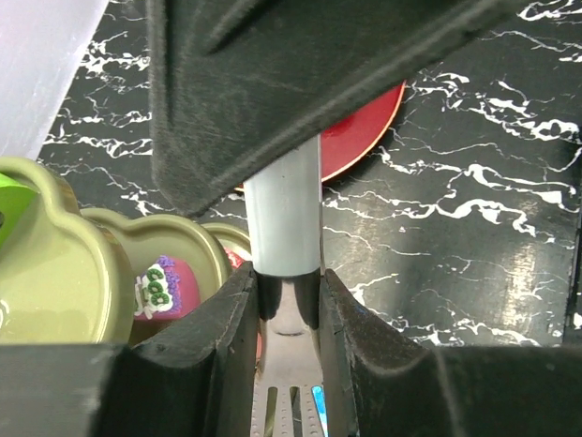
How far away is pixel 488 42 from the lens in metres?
0.48

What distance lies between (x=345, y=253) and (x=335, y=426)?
35.7 centimetres

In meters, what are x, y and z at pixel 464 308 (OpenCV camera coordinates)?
(0.172, 0.089, 0.396)

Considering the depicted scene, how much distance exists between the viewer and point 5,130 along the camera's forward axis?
0.57 meters

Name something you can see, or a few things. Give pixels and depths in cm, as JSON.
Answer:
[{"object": "grey slotted cake server", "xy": [285, 220], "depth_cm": 11.7}]

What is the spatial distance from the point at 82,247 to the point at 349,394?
204 millimetres

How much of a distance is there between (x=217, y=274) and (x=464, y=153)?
0.30 m

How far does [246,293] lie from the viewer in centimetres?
11.2

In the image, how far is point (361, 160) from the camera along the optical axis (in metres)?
0.47

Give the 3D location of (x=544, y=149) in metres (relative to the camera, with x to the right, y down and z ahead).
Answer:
(0.268, -0.073, 0.423)

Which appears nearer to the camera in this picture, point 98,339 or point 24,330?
point 98,339

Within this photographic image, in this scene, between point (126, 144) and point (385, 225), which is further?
point (126, 144)

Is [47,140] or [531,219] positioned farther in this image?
[47,140]

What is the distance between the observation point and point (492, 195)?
0.42 m

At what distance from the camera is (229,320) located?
92 mm

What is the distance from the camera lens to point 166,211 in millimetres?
519

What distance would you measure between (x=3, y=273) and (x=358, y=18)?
26.7 centimetres

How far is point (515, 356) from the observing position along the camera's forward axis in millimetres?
33
